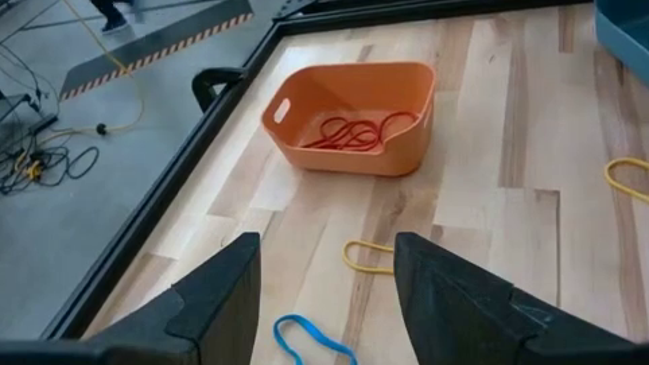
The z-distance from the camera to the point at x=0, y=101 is two hundred eighty-eight centimetres.
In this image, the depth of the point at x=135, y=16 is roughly three hundred sixty-six centimetres.
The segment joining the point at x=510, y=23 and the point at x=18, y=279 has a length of two hundred five centimetres.
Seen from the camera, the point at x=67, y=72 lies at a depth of three hundred twenty-six centimetres.
